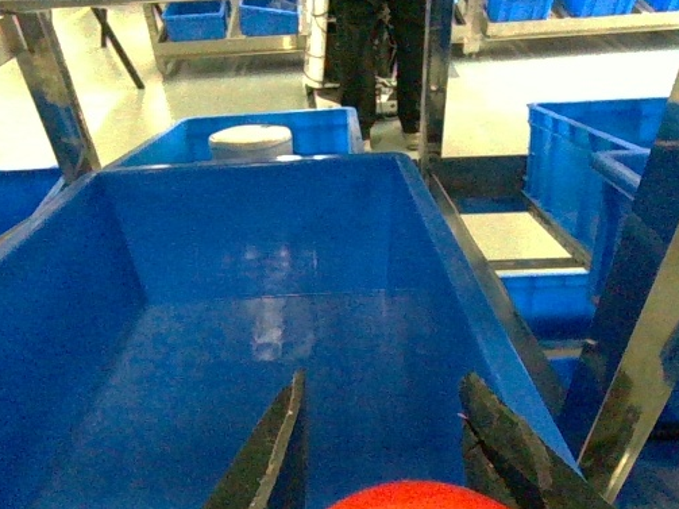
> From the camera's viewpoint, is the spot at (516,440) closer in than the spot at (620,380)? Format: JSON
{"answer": true}
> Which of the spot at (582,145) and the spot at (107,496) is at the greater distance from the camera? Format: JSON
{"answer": "spot at (582,145)"}
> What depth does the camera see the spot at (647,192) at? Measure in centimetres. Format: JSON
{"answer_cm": 26.2}
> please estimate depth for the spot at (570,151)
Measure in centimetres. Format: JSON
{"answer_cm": 82.0}
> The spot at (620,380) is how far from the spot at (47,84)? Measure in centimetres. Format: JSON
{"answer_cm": 95.5}
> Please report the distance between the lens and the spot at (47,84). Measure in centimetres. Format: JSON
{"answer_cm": 91.1}
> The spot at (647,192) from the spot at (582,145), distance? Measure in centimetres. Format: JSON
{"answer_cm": 56.9}
